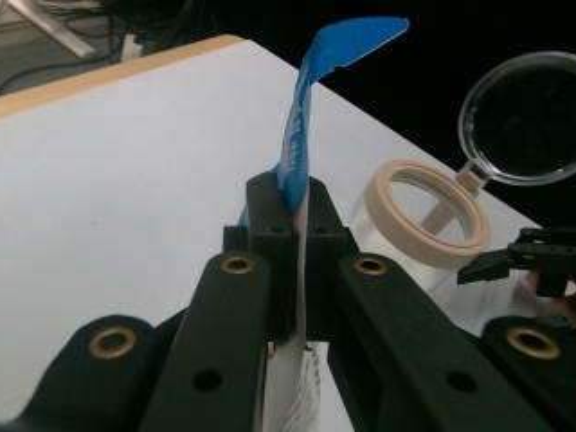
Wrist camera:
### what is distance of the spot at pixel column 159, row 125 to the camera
14.1 inches.

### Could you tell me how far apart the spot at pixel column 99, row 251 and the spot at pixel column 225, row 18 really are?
52.5 inches.

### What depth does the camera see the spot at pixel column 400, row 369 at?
2.2 inches.

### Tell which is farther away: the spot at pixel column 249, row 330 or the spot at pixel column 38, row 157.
The spot at pixel column 38, row 157.

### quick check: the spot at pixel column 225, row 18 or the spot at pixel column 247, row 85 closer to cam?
The spot at pixel column 247, row 85.

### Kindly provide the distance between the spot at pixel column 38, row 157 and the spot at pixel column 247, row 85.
9.8 inches.

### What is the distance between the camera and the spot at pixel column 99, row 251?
10.0 inches.

